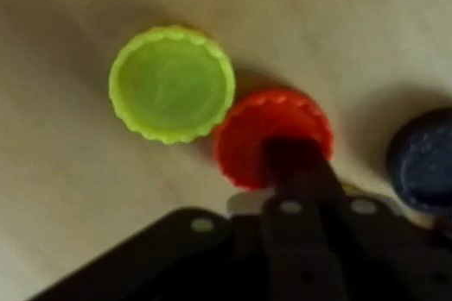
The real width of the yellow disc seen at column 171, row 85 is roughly 0.031 m.
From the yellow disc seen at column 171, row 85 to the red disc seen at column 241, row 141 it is 0.024 m.
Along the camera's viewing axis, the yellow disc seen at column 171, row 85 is 0.159 m out.
